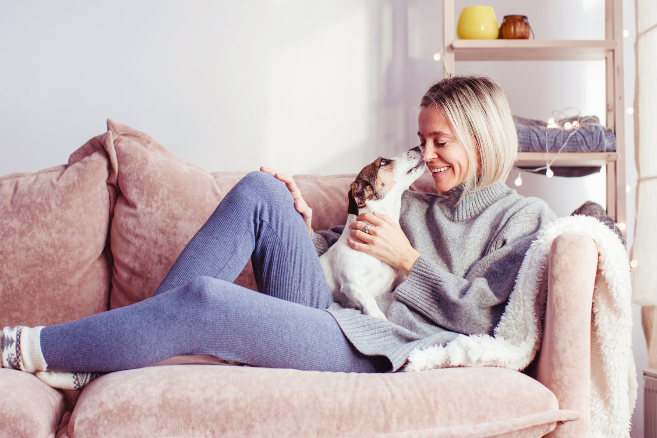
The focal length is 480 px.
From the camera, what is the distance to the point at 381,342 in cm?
109

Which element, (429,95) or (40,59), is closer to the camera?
(429,95)

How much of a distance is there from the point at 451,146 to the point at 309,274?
1.88ft

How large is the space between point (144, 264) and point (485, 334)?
1.10m

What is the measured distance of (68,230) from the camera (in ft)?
5.18

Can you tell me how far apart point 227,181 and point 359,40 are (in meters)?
1.12

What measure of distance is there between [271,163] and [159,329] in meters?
1.53

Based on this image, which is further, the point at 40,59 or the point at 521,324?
the point at 40,59

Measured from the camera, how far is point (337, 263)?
4.55 feet

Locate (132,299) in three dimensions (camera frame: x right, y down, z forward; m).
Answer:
(-0.65, 0.27, 1.61)

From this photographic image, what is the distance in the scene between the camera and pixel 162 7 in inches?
92.0

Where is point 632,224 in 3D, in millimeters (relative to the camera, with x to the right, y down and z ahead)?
(1457, 24, 2322)

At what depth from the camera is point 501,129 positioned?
4.64 ft

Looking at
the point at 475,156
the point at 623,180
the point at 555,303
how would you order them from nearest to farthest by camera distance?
the point at 555,303 → the point at 475,156 → the point at 623,180

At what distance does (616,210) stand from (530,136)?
19.1 inches

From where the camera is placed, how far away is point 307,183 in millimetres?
1810

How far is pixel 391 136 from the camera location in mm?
2430

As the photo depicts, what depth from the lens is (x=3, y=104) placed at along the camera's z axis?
228cm

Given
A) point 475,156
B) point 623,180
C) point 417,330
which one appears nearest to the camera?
point 417,330

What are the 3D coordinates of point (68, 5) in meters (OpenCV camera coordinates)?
(-1.24, -1.01, 2.30)

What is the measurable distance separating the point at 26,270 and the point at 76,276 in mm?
149

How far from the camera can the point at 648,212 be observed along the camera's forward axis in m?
1.83
